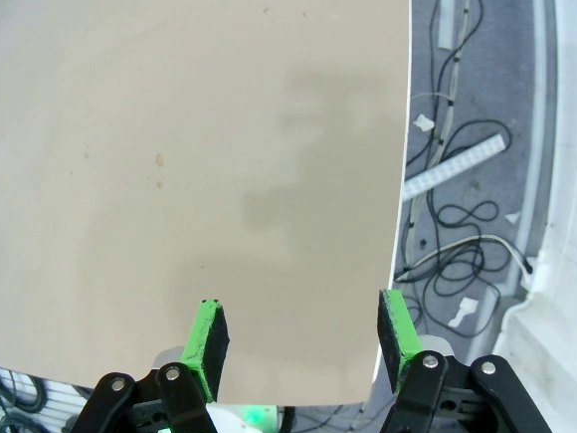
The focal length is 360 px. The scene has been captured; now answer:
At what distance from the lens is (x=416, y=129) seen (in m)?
1.198

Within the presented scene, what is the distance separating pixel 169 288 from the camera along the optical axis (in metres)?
0.346

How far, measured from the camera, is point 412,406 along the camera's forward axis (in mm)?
76

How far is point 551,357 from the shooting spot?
3.232 feet

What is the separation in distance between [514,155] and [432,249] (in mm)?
512

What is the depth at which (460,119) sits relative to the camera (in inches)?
46.80

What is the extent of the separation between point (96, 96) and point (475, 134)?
1276 millimetres

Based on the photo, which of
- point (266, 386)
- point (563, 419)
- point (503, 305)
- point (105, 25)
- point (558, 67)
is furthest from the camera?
point (503, 305)

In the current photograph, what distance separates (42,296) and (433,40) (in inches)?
52.08

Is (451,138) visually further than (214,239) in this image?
Yes

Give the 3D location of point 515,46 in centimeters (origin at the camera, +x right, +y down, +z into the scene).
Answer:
(88.4, -67.7, 110.5)

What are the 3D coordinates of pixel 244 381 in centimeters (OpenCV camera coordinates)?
(-5.1, 18.8, 38.0)

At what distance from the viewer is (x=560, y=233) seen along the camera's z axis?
43.06 inches

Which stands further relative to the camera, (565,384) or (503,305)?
(503,305)

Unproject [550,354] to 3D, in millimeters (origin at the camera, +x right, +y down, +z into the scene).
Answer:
(954, 496, 996)

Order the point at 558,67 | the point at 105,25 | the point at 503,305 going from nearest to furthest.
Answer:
the point at 105,25
the point at 558,67
the point at 503,305

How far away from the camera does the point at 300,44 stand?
28.9 centimetres

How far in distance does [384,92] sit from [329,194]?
0.106m

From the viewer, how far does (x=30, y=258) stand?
0.334 m

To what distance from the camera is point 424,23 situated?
1.097 metres

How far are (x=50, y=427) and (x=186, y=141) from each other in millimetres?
709

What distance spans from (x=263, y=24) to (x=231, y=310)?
273 mm

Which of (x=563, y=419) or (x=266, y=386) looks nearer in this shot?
(x=266, y=386)
